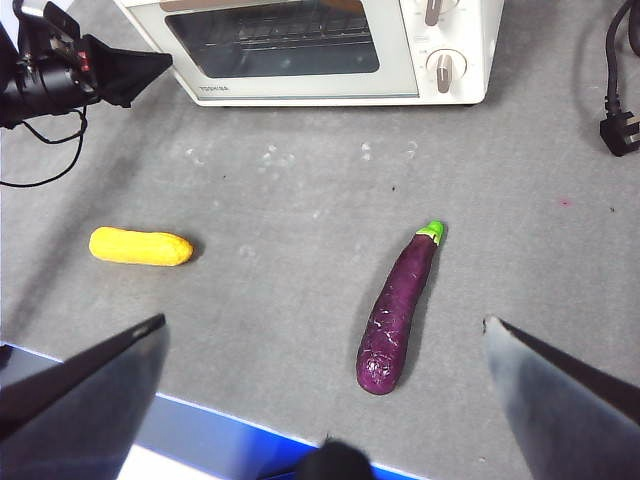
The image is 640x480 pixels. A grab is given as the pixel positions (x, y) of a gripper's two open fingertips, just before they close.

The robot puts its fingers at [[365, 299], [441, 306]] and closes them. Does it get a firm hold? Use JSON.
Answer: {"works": true}

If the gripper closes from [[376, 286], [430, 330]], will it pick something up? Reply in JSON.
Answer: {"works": true}

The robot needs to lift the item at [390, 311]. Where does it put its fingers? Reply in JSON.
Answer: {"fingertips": [[374, 295], [432, 309]]}

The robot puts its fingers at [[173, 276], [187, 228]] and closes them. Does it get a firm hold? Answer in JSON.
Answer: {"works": false, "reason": "off_balance"}

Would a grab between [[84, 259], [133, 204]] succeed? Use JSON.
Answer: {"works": false, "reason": "misses"}

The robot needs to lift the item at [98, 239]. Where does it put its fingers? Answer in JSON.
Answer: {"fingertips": [[135, 280], [156, 227]]}

